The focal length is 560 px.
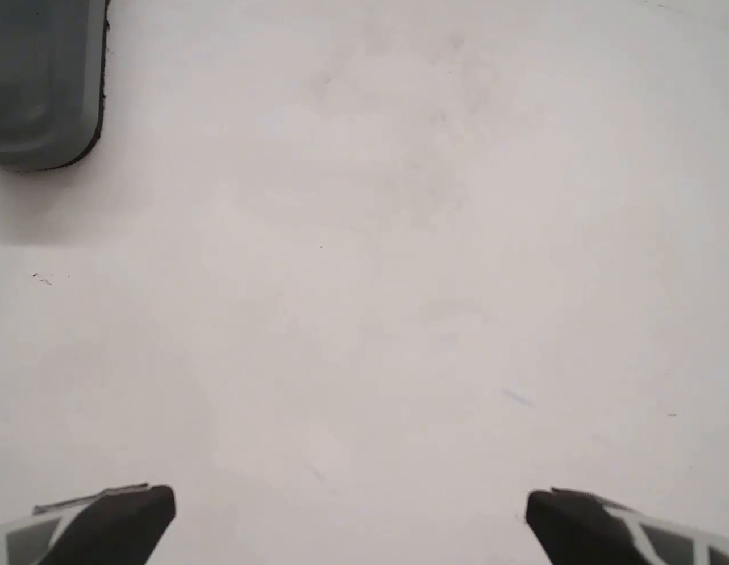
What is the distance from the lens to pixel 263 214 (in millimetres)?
221

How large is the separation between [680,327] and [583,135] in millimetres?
85

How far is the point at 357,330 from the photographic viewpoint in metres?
0.217

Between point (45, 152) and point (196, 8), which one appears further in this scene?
point (196, 8)

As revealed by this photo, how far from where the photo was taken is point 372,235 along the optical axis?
219 mm

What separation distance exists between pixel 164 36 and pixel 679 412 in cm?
25.9

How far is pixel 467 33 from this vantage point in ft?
0.734

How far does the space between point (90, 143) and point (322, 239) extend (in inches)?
3.98

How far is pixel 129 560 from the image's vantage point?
8.7 cm

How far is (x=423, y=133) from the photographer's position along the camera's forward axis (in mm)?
222

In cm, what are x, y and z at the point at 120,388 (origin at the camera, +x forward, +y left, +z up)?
(21.7, 10.0, -4.2)

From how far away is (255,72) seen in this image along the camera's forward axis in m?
0.225

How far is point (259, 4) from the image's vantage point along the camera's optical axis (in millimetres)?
227

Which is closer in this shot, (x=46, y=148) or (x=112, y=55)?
(x=46, y=148)

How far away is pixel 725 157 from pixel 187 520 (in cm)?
26.6

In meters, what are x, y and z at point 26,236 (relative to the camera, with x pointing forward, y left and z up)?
(0.222, 0.142, 0.022)

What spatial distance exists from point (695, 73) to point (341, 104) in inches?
5.73

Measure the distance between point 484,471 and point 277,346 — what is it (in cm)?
9.6

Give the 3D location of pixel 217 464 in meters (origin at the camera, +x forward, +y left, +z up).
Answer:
(0.215, 0.060, -0.073)

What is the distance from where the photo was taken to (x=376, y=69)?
224 mm
